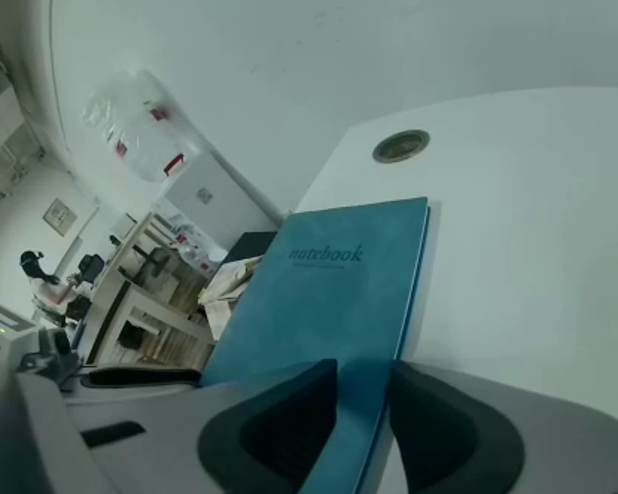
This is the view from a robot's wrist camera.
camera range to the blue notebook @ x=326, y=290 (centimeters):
14.9
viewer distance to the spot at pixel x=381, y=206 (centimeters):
16.9
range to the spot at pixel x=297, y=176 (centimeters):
85.9
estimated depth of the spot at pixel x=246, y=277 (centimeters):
66.8
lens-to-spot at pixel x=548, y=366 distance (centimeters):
5.6
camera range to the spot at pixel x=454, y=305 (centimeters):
10.2
